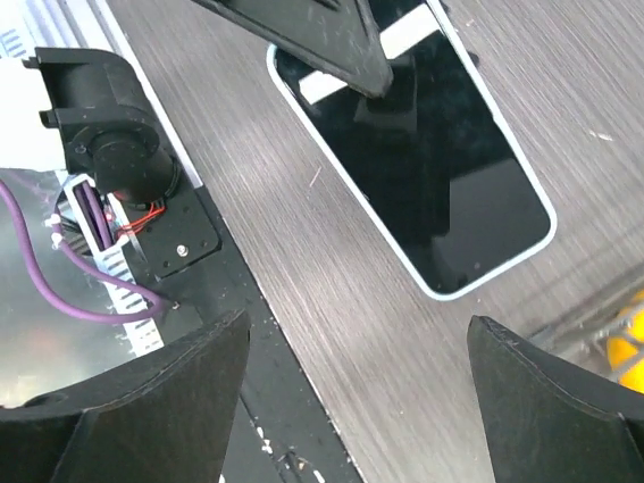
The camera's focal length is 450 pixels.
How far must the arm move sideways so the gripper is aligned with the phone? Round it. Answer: Right by 3 cm.
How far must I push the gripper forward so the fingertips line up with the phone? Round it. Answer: 9 cm.
